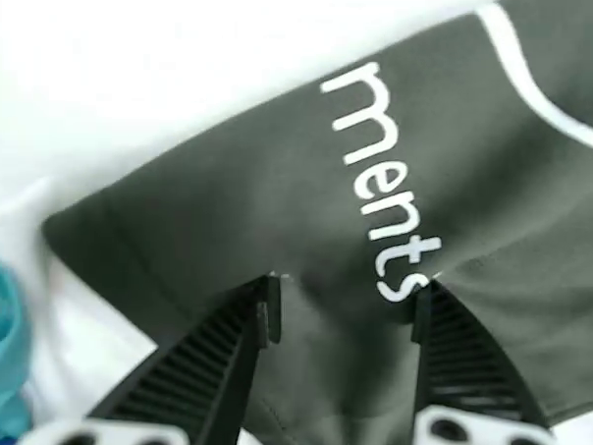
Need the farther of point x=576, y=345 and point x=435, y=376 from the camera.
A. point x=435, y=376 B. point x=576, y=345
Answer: B. point x=576, y=345
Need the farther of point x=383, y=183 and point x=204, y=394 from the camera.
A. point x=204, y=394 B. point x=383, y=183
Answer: B. point x=383, y=183
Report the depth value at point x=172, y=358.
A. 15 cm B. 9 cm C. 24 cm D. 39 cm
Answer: B. 9 cm
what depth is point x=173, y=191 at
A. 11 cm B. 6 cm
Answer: A. 11 cm
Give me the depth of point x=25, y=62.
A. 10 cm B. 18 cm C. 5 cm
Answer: A. 10 cm
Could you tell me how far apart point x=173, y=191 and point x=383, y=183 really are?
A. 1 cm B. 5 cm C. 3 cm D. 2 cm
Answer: B. 5 cm
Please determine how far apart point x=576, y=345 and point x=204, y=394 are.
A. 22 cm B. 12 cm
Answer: B. 12 cm
